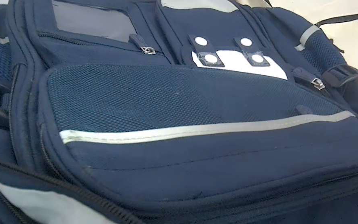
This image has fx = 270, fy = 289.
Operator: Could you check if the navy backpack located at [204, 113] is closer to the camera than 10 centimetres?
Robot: No
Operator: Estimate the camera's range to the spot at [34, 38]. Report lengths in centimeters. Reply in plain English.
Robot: The range from the camera to the spot at [34, 38] is 25.7 centimetres.
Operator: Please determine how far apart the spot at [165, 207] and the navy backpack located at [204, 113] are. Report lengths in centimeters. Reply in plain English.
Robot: Between the spot at [165, 207] and the navy backpack located at [204, 113], the distance is 6.9 centimetres.
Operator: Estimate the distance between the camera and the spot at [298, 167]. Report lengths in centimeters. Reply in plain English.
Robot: Along the camera's viewing axis, the spot at [298, 167] is 14.3 centimetres out.
